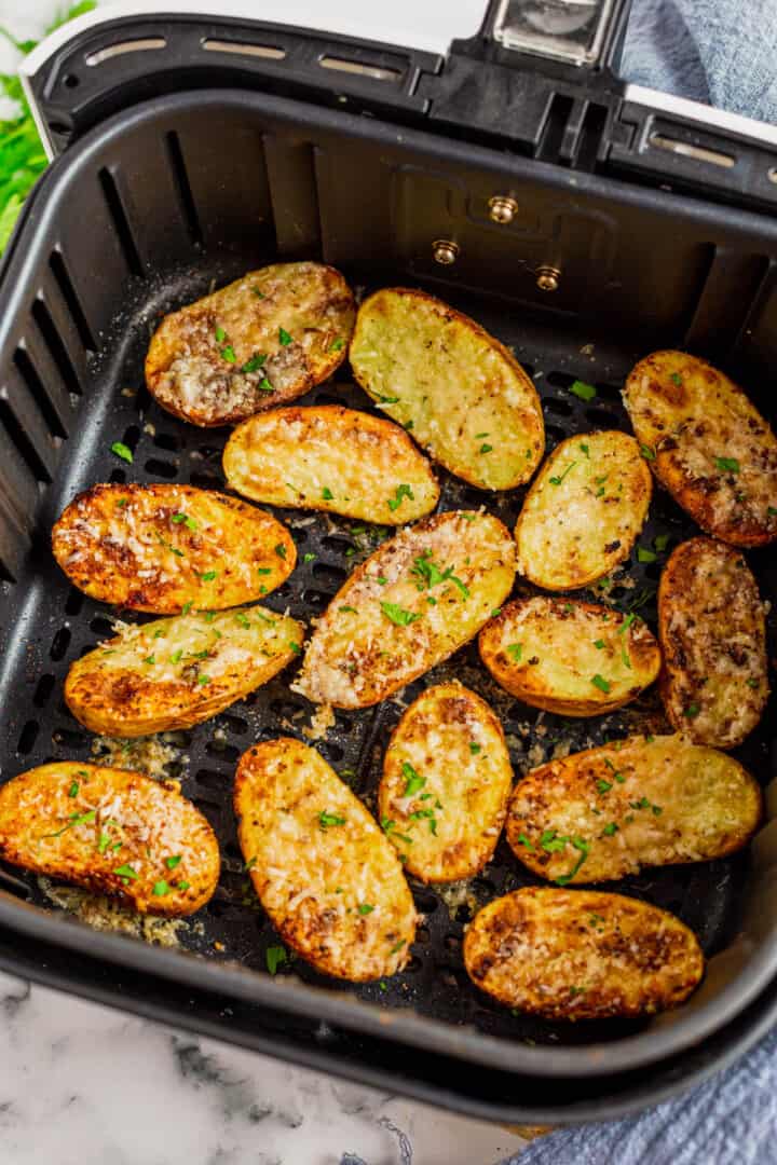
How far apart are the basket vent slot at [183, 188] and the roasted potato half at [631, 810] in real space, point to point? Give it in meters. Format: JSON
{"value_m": 0.232}

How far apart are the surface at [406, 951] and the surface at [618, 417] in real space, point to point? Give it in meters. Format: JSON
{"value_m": 0.179}

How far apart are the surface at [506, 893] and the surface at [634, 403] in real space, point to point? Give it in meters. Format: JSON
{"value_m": 0.153}

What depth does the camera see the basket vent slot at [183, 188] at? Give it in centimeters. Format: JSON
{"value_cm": 57.5}

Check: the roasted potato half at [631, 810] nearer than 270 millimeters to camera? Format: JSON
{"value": false}

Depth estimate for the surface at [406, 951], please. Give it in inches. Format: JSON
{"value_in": 20.4}

